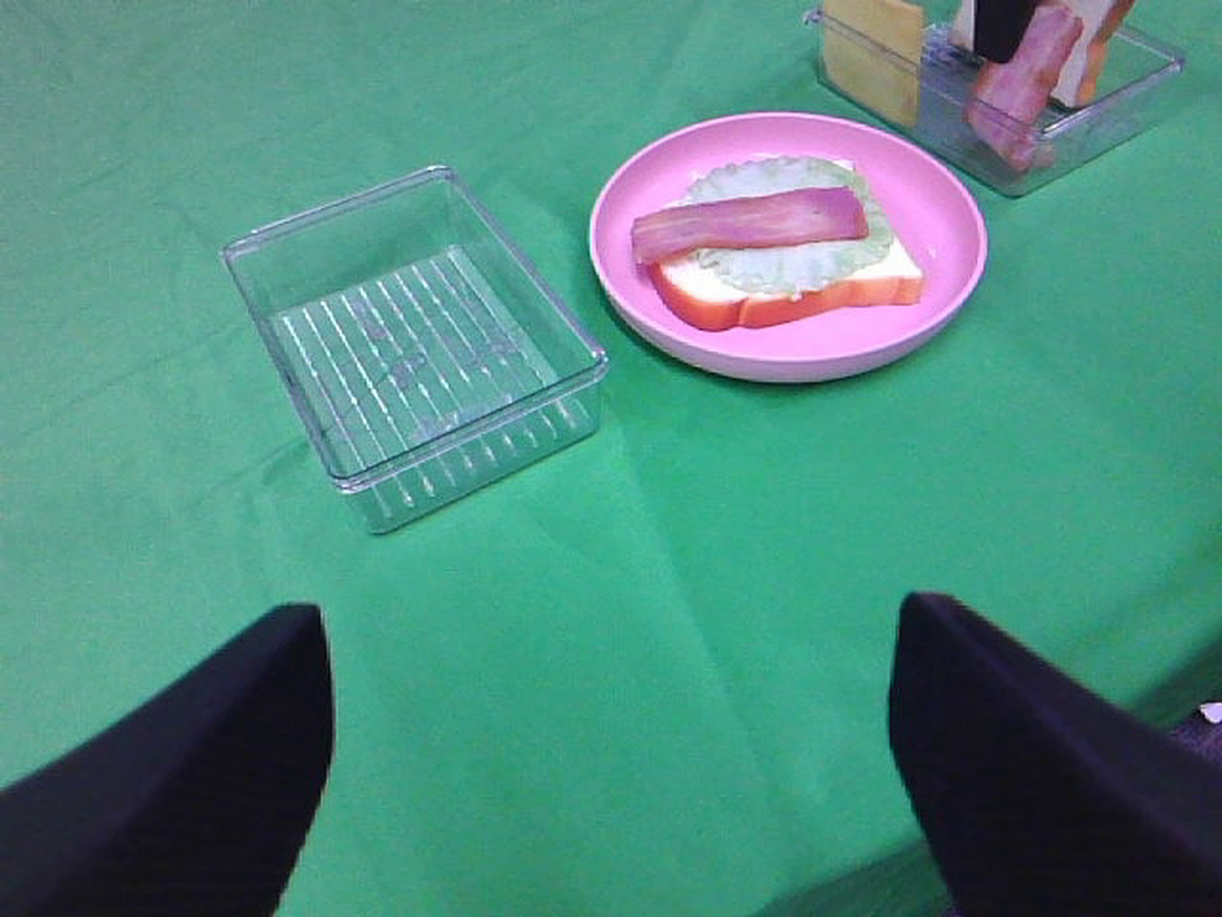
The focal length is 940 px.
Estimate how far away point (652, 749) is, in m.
0.36
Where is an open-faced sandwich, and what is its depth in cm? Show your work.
Pixel: (774, 239)
Endpoints: (639, 262), (888, 223)
Span in pixels = sqrt((888 - 639)^2 + (262 - 223)^2) = 252 px
Physical span: about 13.7 cm
Distance = focal length * physical span / span in pixels = 940 * 13.7 / 252 = 51.1 cm
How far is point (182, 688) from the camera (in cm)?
9.4
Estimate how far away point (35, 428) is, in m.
0.49
